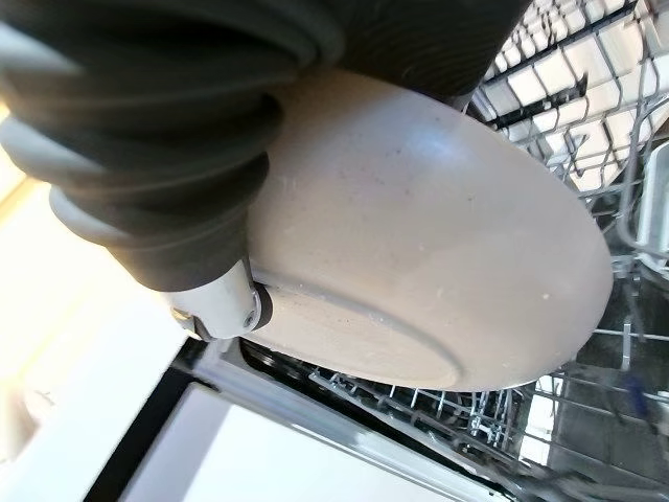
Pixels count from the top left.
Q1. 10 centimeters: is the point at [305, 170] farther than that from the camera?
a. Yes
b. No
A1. b. No

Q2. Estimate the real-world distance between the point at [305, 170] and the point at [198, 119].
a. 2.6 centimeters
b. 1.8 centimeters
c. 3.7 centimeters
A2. c. 3.7 centimeters

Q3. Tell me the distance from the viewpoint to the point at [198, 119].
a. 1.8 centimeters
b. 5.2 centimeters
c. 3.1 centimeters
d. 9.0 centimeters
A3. b. 5.2 centimeters

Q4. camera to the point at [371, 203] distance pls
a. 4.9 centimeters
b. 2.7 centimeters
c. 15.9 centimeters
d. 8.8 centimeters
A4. d. 8.8 centimeters

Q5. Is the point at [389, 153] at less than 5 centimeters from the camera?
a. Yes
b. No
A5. b. No

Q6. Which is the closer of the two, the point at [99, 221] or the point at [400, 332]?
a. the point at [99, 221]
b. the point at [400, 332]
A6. a. the point at [99, 221]

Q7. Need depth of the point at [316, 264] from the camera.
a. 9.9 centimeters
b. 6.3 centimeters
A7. a. 9.9 centimeters

